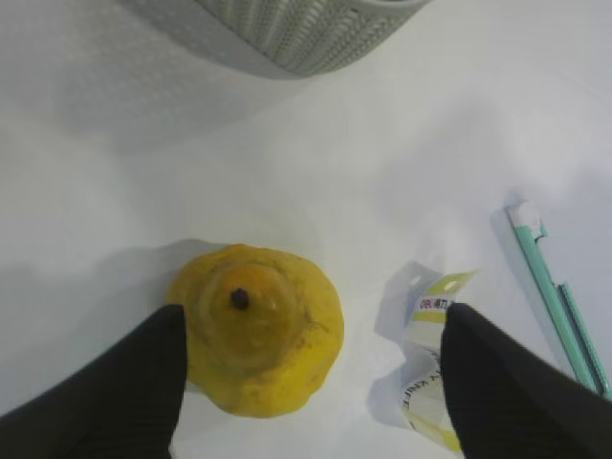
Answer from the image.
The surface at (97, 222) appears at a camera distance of 21.5 cm.
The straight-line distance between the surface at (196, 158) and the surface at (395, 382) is 15.2 cm.
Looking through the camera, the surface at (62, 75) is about 22.1 cm away.
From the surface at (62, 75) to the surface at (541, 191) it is 27.2 cm.
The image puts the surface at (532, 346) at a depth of 27.0 cm.
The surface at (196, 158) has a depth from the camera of 23.3 cm.
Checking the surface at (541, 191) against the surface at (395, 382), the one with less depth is the surface at (395, 382).
